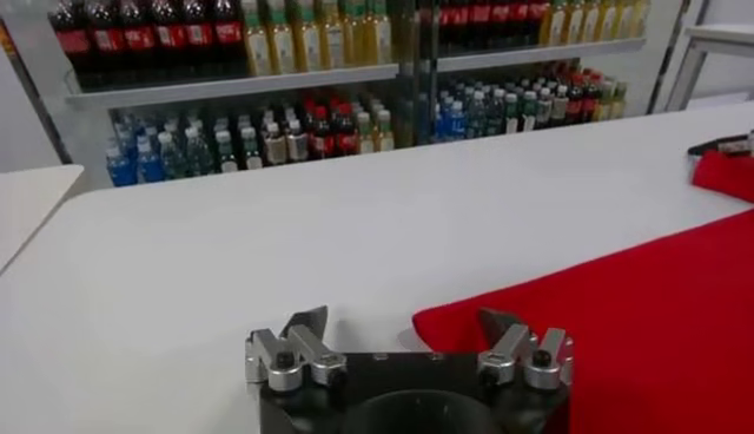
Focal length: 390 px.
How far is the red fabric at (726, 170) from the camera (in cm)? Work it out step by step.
True size ≈ 3.4 cm
Edge pixels: (722, 192), (729, 157)
Size in the image = √((729 - 722)² + (192 - 157)²) = 36 px
Distance = focal length · true size / size in the image = 390 · 3.4 / 36 = 36.8 cm
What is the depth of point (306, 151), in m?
1.242
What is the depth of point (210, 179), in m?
0.404
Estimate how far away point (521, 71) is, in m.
1.578
